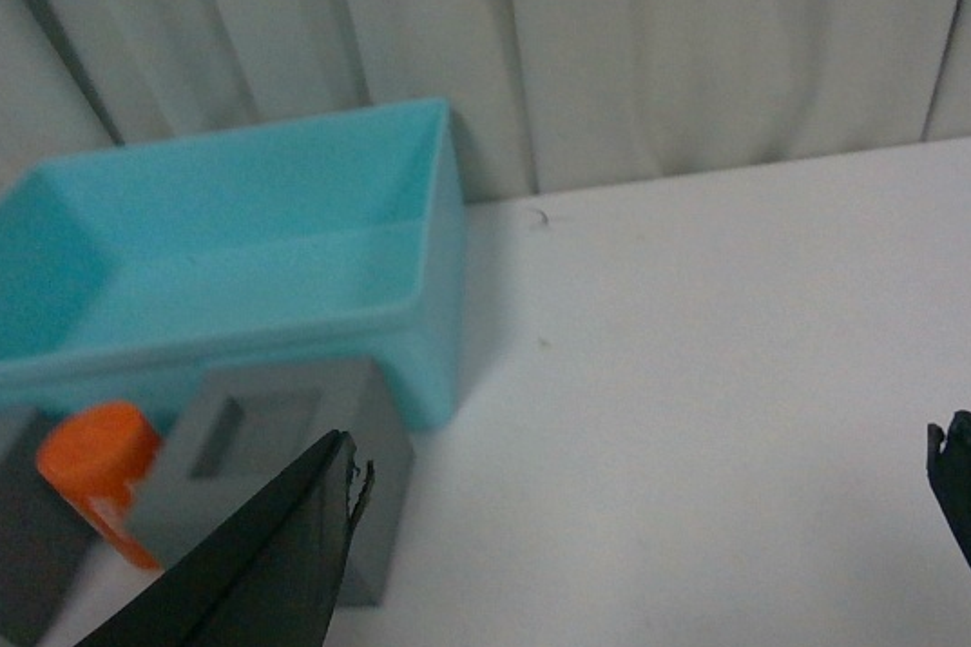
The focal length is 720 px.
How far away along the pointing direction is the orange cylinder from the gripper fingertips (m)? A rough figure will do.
0.17
